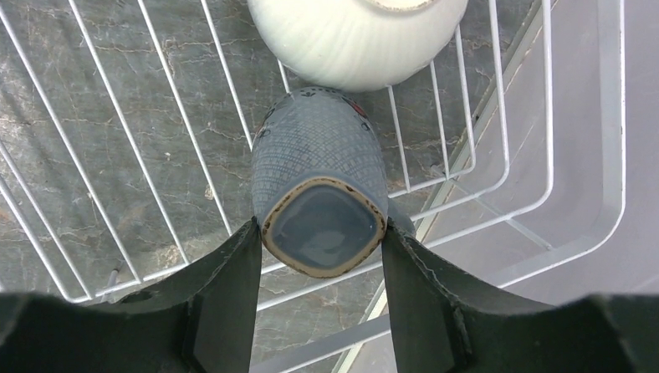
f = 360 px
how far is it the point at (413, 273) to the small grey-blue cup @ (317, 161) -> 5.7 centimetres
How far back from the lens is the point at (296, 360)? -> 14.9 centimetres
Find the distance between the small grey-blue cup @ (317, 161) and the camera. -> 13.3 centimetres
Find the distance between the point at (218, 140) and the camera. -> 23.1 centimetres
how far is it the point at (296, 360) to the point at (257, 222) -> 6.1 centimetres
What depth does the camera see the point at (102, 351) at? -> 4.4 centimetres
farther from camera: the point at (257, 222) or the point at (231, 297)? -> The point at (257, 222)
